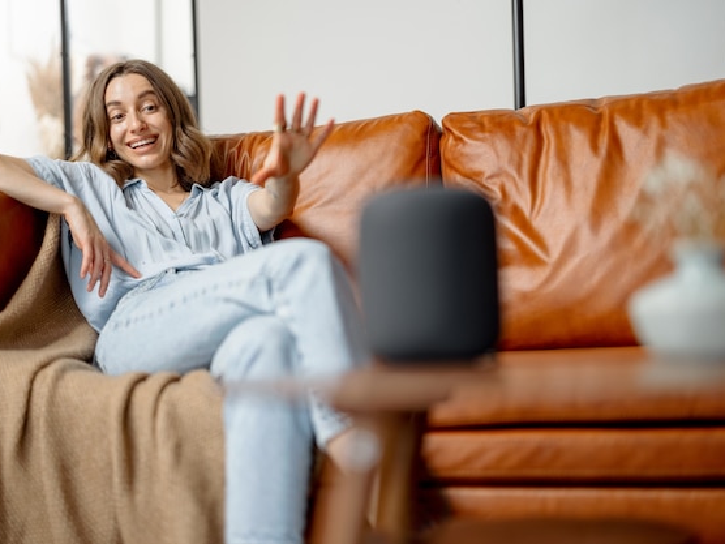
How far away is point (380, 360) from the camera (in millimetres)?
919

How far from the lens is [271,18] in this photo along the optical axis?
134 inches

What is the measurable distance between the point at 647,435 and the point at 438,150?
0.88 meters

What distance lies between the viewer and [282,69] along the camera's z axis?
11.1 feet

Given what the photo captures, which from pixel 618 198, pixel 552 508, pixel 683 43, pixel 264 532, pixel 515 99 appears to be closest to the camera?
pixel 264 532

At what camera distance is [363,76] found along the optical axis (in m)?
3.31

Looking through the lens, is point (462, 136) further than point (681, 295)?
Yes

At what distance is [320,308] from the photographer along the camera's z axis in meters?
1.37

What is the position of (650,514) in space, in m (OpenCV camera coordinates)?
(0.42, 0.35, 1.49)

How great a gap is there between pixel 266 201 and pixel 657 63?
1.60 m

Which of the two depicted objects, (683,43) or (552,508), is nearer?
(552,508)

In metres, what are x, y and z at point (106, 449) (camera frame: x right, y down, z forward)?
(-0.37, 0.25, 1.47)

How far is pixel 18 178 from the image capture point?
185 cm

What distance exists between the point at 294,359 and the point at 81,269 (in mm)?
581

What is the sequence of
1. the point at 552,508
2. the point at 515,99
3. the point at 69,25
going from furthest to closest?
the point at 69,25, the point at 515,99, the point at 552,508

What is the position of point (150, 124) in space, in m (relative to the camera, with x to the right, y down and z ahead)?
(-0.45, -0.31, 2.15)

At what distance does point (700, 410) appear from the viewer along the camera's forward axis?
152cm

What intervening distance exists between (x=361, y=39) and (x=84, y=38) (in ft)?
3.60

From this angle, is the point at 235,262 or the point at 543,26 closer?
the point at 235,262

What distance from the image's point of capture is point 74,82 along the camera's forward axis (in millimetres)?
3681

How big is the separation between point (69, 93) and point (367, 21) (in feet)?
3.68

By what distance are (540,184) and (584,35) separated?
126cm

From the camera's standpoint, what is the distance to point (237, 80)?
343 centimetres
